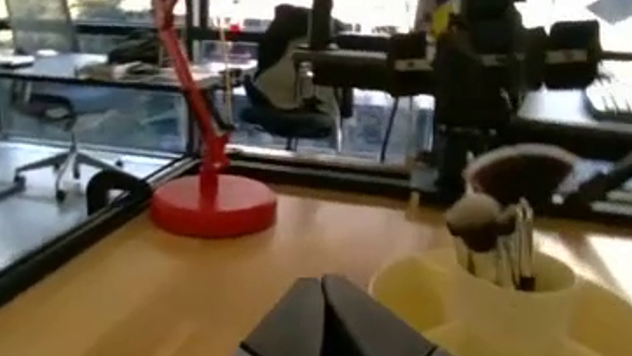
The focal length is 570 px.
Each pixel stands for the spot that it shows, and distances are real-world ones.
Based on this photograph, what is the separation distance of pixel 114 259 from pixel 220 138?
195mm

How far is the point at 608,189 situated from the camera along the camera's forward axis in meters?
0.711

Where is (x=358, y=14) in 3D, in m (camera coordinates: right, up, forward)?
(0.217, 0.859, 3.063)

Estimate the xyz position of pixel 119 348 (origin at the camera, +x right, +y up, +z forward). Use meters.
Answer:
(-0.147, -0.128, 0.407)

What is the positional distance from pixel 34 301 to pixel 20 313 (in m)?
0.021

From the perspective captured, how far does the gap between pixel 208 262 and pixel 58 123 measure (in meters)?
3.092

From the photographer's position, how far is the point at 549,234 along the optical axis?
694mm

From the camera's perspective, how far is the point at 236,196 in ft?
2.187

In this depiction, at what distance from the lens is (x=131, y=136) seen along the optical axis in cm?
354.4

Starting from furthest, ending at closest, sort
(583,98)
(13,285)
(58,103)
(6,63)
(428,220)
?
1. (58,103)
2. (6,63)
3. (583,98)
4. (428,220)
5. (13,285)

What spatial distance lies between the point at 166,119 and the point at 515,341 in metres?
3.374

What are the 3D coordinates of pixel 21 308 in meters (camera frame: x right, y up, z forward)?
(-0.246, -0.108, 0.448)

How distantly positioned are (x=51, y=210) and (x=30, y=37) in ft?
3.423

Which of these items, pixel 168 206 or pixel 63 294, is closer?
pixel 63 294

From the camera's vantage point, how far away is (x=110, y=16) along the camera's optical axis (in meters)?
3.515

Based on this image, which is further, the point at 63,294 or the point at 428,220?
the point at 428,220

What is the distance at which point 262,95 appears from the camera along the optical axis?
120.12 inches

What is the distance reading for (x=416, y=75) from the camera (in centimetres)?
58.1

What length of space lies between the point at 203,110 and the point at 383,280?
15.62 inches

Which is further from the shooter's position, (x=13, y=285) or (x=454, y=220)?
(x=13, y=285)

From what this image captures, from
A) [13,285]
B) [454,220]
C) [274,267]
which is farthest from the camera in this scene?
[274,267]

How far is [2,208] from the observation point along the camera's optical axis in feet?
9.724

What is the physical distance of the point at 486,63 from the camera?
0.536 metres
